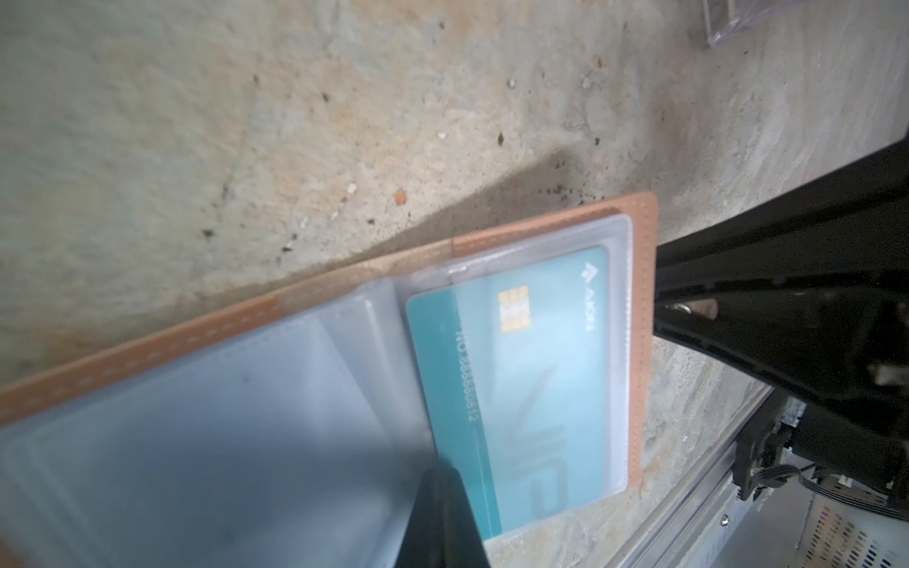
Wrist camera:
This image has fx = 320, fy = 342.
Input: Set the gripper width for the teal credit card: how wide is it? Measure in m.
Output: 0.058
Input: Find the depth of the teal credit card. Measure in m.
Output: 0.089
